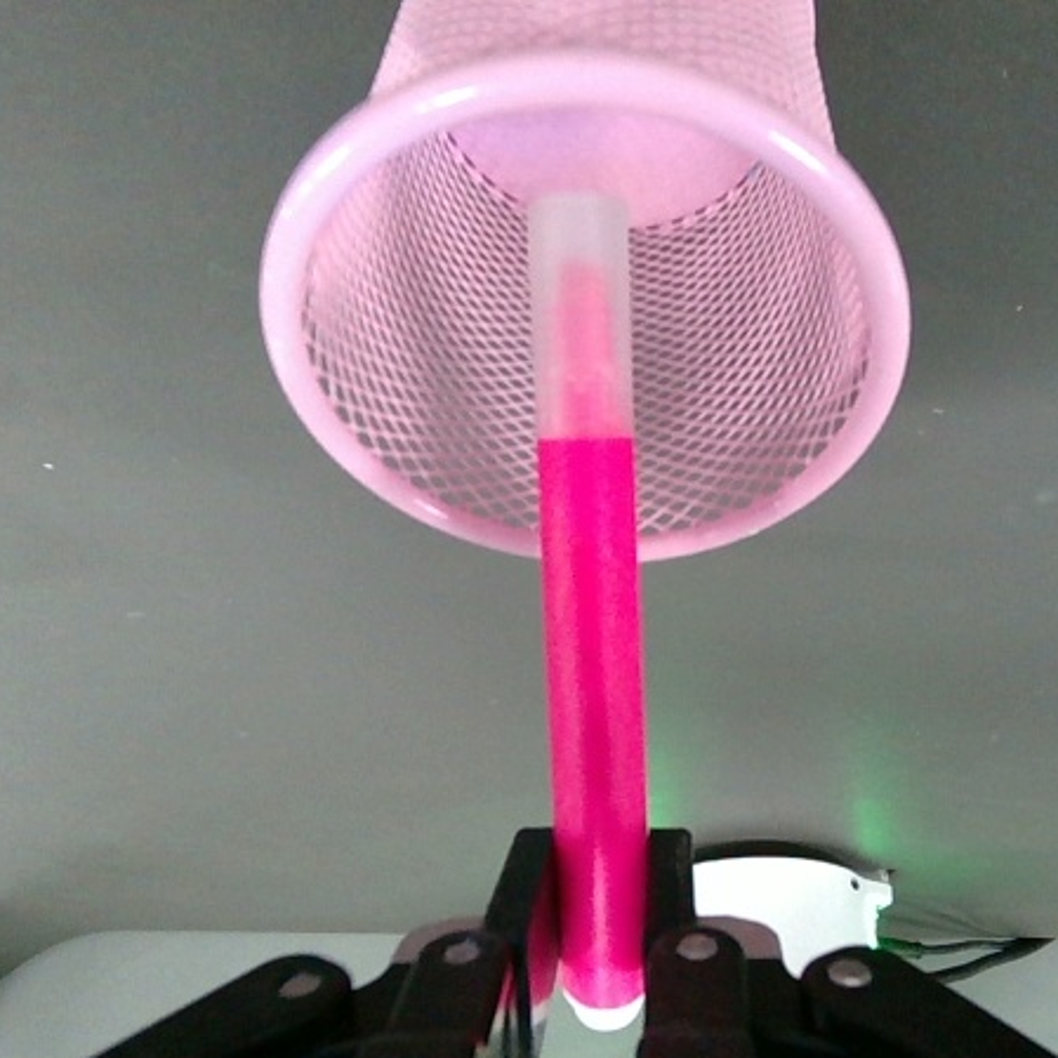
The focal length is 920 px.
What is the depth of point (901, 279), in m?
0.117
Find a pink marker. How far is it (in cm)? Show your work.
Location: (578, 229)
Edge pixels: (576, 193), (607, 1029)
Span in the image = sqrt((607 - 576)**2 + (1029 - 193)**2) = 837 px
Physical span ~ 13.0 cm
Depth = focal length * physical span / span in the image = 920 * 13.0 / 837 = 14.3 cm
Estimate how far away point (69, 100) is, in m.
0.195
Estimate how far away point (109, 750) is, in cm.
47.3
